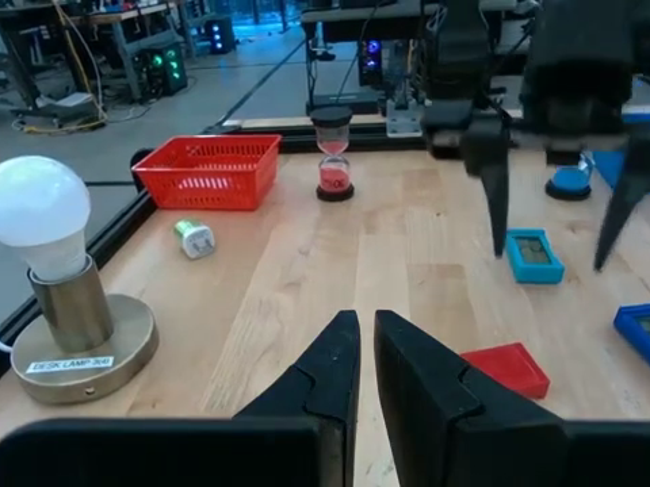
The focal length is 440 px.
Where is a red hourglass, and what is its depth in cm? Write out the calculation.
Pixel: (332, 117)
Edges: (330, 107), (334, 200)
Apparent size = sqrt((334 - 330)^2 + (200 - 107)^2) = 93 px
Actual size ≈ 10.5 cm
Depth = focal length * actual size / apparent size = 440 * 10.5 / 93 = 49.7 cm
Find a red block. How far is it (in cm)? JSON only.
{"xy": [505, 363], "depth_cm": 27.8}
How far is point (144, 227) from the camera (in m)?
0.50
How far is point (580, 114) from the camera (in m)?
0.26
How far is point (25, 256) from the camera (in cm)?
26.4
